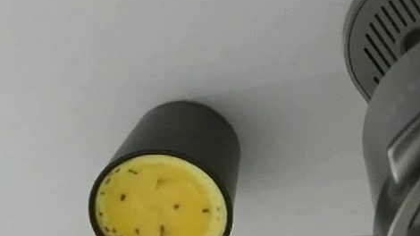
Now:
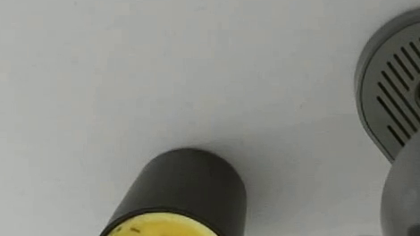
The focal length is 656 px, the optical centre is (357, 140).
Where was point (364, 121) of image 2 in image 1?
[352, 76]
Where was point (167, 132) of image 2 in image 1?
[164, 84]
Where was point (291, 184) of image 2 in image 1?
[283, 139]
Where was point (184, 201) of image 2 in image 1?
[180, 146]
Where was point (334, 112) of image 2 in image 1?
[326, 68]
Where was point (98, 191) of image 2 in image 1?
[96, 141]
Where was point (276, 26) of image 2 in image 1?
out of view
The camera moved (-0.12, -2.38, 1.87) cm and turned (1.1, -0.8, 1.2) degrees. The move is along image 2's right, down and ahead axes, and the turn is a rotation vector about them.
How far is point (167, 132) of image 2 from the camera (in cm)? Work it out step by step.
In image 1: (164, 84)
Lens distortion: small
Corrected for the turn = (164, 84) rotated by (-1.1, 0.8, -1.2) degrees = (173, 101)
Shift in y = 101 - 132 = -31 px
Pixels from centre = 101 - 140 = -39 px
Depth = (focal length * move down - pixels from centre * move ahead) / shift = (656 * (-2.38) - (-39) * 1.87) / (-31) = (-1561.28 - (-72.93)) / (-31) = -1488.35 / (-31) = 48.0 cm
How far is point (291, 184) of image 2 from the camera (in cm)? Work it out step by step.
In image 1: (283, 139)
Lens distortion: small
Corrected for the turn = (283, 139) rotated by (-1.1, 0.8, -1.2) degrees = (292, 153)
Shift in y = 153 - 184 = -31 px
Pixels from centre = 153 - 140 = 13 px
Depth = (focal length * move down - pixels from centre * move ahead) / shift = (656 * (-2.38) - 13 * 1.87) / (-31) = (-1561.28 - 24.31) / (-31) = -1585.59 / (-31) = 51.1 cm
